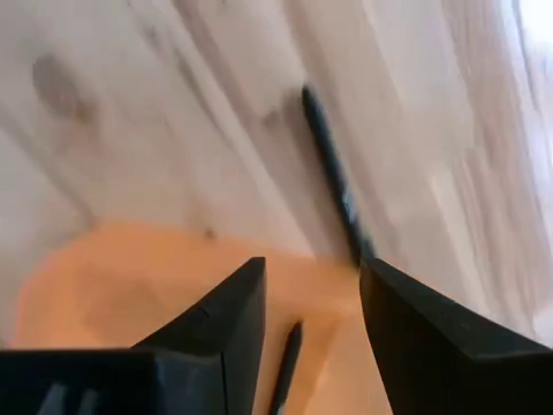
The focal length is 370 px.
Input: I'd like the distance from the camera to the surface at [144, 185].
Output: 19.6 cm.
Input: What's the straight distance from the surface at [144, 185] over to the surface at [522, 104]?
Output: 24.7 cm.
Input: Has the surface at [410, 104] got more than 55 cm of space between it and the camera? Return a boolean.
Output: False
Input: How far does the surface at [499, 159] lie from the point of view of this shot?
Output: 25.4 cm.
Input: Work out whether the surface at [180, 309] or the surface at [416, 271] is the more distant one.
Output: The surface at [416, 271].
Input: Tell me how far into the scene the surface at [522, 104] sits, measured from the camera.
Output: 24.7 cm.
Input: Could you tell me how far apart the surface at [411, 171] and the surface at [499, 159] really are?
Output: 7.0 cm.
